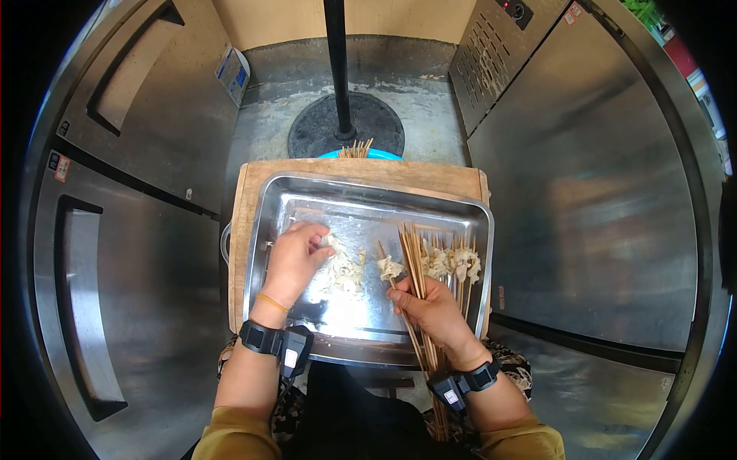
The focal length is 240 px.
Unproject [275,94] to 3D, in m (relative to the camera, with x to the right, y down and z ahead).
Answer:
(-0.423, -0.583, 0.783)

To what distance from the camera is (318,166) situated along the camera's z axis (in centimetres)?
40.5

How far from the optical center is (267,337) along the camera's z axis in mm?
245

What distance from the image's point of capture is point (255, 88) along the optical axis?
74.5 centimetres

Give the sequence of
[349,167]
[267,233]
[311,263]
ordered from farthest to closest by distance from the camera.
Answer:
[349,167], [267,233], [311,263]

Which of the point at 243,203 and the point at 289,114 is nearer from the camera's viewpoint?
the point at 243,203

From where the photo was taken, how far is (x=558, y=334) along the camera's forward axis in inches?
12.63

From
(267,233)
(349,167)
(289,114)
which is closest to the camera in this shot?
(267,233)

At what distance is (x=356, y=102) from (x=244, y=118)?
480 mm

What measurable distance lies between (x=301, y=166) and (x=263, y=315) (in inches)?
10.63

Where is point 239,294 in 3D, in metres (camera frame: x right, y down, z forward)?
(-0.252, 0.107, 0.366)

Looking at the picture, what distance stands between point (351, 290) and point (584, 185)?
0.66 meters

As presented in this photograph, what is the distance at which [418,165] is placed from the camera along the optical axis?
0.42 meters

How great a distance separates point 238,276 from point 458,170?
1.491 ft

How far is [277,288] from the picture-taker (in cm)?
26.6

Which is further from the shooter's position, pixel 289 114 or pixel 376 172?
pixel 289 114

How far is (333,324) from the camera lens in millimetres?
525

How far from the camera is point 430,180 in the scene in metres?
0.42

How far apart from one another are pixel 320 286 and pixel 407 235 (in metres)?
0.17

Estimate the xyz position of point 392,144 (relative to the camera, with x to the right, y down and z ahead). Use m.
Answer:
(0.048, -0.314, 0.767)

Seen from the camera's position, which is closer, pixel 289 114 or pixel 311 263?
pixel 311 263

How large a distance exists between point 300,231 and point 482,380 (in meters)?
0.32

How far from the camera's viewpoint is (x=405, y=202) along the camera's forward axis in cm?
39.9
